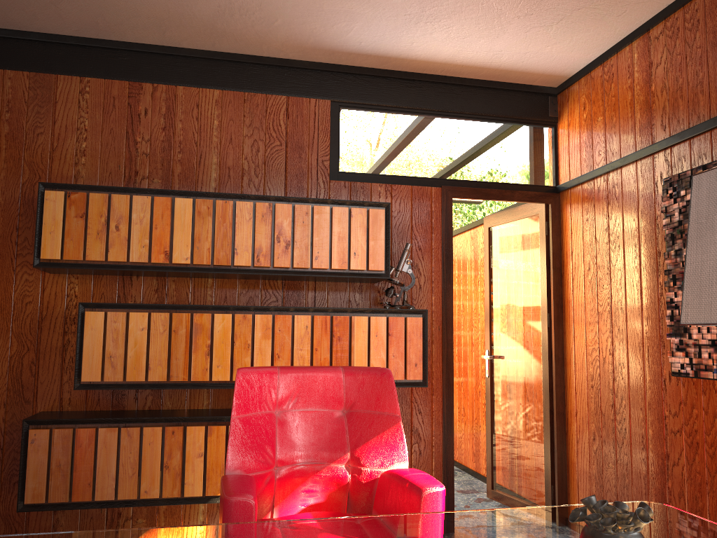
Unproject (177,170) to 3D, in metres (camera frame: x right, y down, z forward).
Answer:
(-0.95, -0.51, 3.25)

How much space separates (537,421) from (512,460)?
0.38 m

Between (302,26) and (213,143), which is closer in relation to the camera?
(302,26)

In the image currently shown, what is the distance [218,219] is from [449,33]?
1479 mm

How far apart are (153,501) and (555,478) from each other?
2.19 m

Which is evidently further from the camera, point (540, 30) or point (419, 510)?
point (540, 30)

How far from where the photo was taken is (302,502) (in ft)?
7.20

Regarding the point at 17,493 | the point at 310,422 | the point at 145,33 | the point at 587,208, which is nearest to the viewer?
the point at 310,422

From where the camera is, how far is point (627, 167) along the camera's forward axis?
10.2ft

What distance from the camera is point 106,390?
10.0 feet

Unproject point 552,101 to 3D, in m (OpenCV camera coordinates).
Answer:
(1.18, -1.01, 3.76)

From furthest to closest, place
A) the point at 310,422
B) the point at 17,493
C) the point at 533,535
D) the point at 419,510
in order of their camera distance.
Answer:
the point at 17,493 > the point at 310,422 > the point at 419,510 > the point at 533,535

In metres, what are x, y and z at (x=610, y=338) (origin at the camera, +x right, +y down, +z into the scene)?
(1.30, 0.36, 3.19)

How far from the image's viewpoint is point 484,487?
4.45m

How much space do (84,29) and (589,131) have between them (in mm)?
2709

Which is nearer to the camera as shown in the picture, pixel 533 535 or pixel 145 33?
pixel 533 535

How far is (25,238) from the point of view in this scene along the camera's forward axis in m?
3.05

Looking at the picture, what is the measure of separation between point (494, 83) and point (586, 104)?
54cm

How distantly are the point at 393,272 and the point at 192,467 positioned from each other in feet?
4.43

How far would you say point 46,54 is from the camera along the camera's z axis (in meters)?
3.16

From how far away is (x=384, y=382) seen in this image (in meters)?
2.18

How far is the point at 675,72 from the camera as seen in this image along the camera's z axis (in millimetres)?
2795

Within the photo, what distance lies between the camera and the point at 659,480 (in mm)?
2807
